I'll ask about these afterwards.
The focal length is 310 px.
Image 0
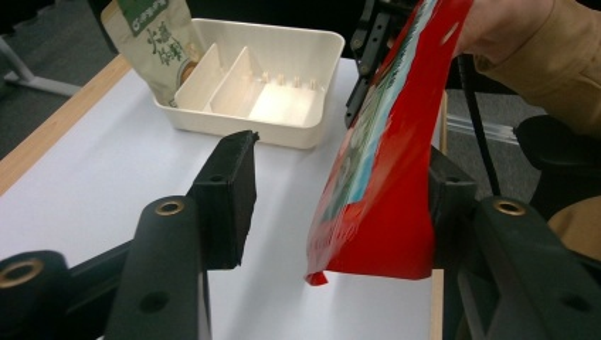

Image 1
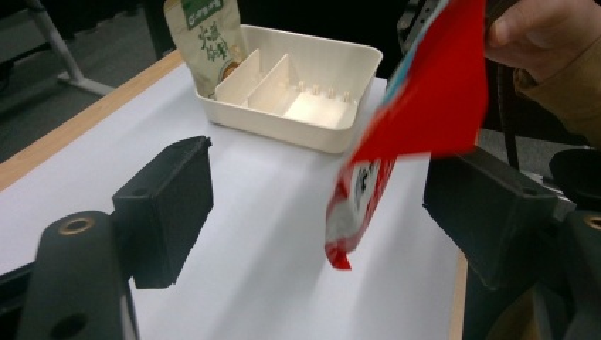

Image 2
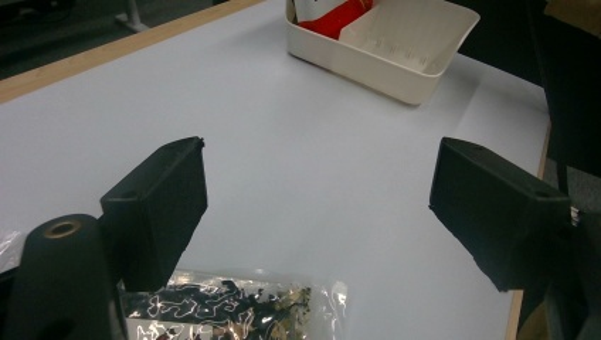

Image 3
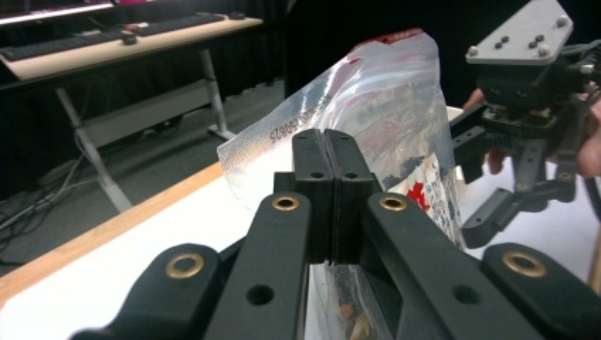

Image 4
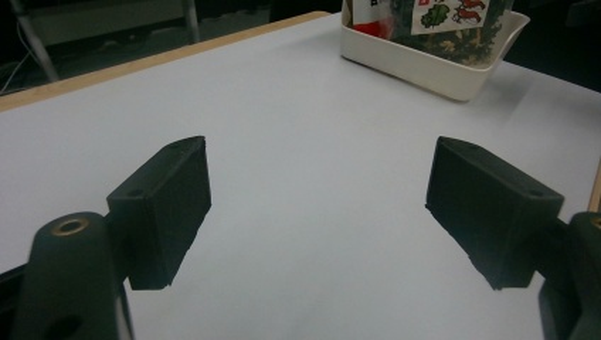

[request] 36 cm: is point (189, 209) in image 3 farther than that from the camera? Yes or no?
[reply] Yes.
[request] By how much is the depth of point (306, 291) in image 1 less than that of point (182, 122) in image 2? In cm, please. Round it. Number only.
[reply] 4
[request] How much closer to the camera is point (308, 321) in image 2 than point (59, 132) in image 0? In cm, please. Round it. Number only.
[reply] 25
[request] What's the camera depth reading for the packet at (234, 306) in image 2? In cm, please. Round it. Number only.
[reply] 20
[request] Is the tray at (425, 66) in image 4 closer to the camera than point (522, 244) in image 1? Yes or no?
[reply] No.
